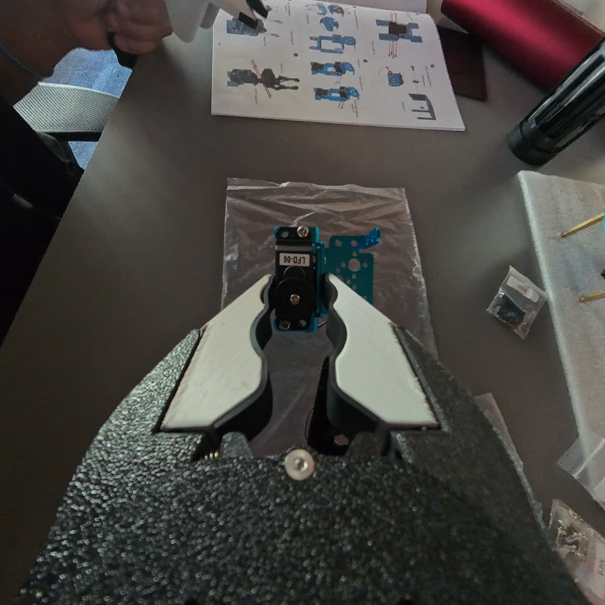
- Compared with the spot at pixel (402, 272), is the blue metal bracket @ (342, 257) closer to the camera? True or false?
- True
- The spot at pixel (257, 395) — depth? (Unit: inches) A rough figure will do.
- 3 inches
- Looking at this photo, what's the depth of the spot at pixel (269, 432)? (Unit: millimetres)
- 176 millimetres
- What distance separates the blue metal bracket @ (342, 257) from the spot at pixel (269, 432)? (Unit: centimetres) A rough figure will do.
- 13 centimetres
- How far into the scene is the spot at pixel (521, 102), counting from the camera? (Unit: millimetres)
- 329 millimetres
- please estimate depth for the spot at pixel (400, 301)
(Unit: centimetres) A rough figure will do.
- 22 centimetres
